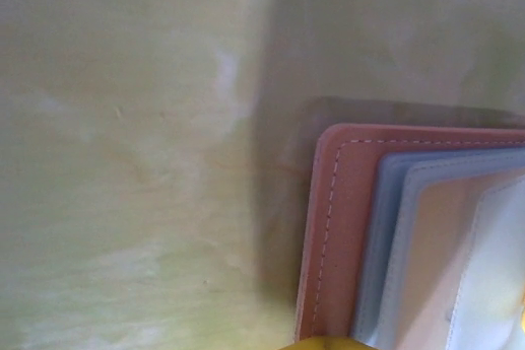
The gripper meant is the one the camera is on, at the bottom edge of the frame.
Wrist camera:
Give me the fingertip distance to the card holder @ (338,229).
2.8 cm in a straight line.

